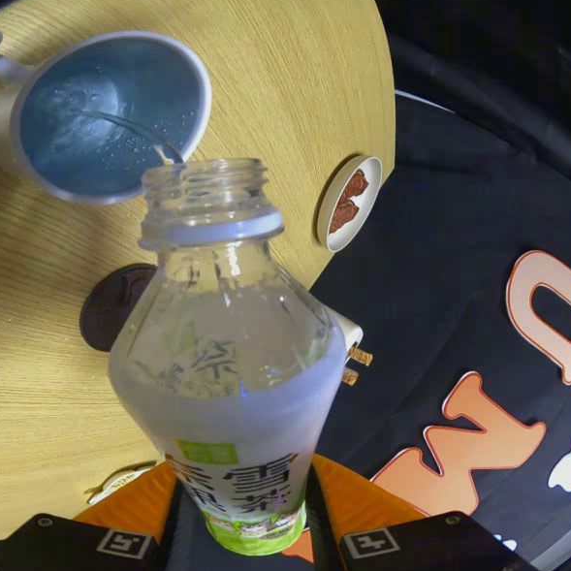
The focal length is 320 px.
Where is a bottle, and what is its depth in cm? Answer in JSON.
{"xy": [228, 353], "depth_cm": 6.8}
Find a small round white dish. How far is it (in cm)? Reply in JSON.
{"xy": [365, 164], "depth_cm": 40.6}
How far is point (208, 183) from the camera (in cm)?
6.3
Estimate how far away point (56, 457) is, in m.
0.345
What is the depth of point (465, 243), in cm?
57.8
